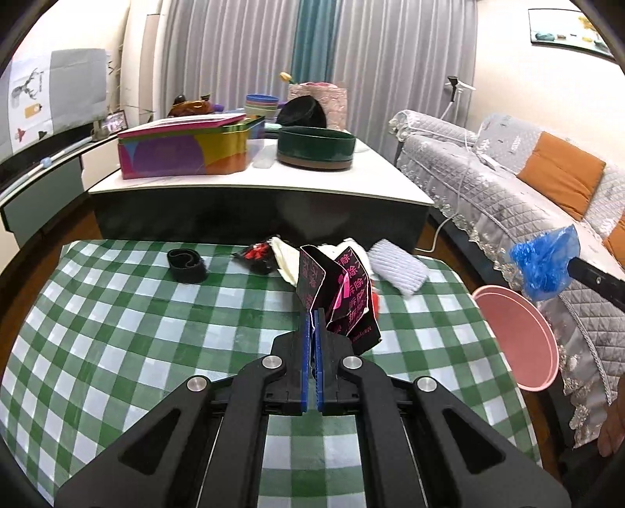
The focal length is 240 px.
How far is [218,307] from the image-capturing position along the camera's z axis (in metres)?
0.26

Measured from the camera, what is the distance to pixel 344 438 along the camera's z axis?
0.516 feet

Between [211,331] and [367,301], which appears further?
[211,331]

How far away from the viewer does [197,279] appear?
28.2 cm

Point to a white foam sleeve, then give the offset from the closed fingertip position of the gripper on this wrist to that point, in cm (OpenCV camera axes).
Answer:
(398,269), offset (11.6, -1.5, 18.0)

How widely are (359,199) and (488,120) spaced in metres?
1.92

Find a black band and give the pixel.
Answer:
(186,263)

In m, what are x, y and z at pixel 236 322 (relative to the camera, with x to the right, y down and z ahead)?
(-0.084, 0.073, 0.247)

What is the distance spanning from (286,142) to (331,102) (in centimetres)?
49.2

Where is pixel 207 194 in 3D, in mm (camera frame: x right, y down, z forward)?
(-146, -84, 305)

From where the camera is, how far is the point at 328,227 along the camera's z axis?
1.136 feet

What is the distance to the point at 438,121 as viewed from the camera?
4.617 ft

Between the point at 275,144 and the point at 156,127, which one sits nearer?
the point at 156,127

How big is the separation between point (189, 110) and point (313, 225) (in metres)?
0.36

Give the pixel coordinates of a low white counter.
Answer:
(254, 184)

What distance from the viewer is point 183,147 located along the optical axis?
0.29 meters

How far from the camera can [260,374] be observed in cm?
7.1

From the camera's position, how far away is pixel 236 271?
0.31 m

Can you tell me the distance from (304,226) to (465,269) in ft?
2.89

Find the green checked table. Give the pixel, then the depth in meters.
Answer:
(137, 332), 0.207 meters

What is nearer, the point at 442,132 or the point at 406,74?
the point at 442,132
